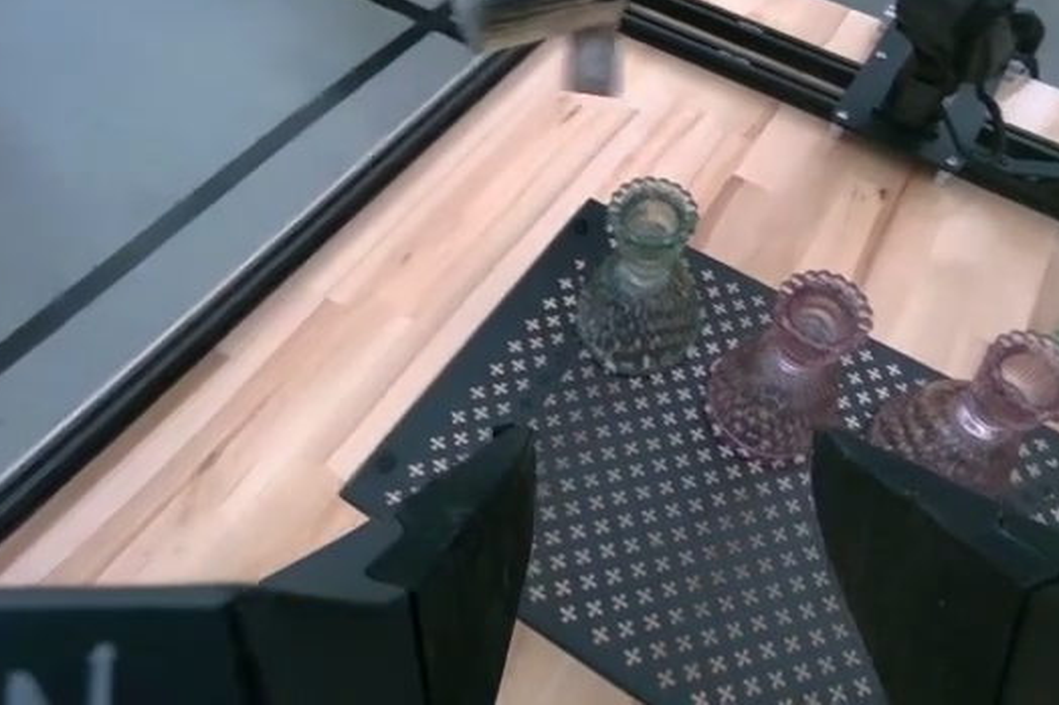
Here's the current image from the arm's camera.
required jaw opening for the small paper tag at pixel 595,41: 0.032 m
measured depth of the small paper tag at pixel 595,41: 0.397 m
